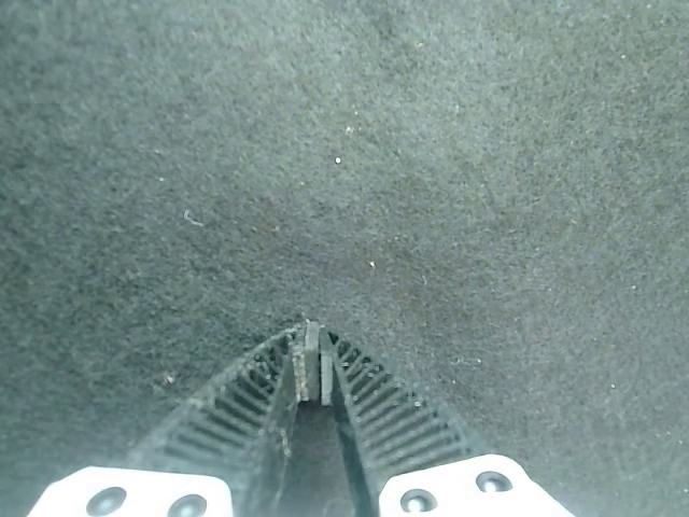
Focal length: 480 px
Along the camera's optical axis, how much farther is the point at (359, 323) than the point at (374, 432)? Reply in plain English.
Along the optical axis, the point at (359, 323) lies beyond the point at (374, 432) by 52 mm.
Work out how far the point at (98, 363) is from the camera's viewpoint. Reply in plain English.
The distance from the camera to the point at (98, 363) is 132 mm.
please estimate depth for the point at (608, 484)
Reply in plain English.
The picture puts the point at (608, 484) at a depth of 164 mm.
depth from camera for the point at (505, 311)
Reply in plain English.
In camera coordinates, the point at (505, 311) has a depth of 154 mm.
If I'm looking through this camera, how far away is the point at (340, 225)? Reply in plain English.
Looking through the camera, the point at (340, 225) is about 145 mm away.
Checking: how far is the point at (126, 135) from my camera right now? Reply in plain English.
In camera coordinates, the point at (126, 135) has a depth of 135 mm.
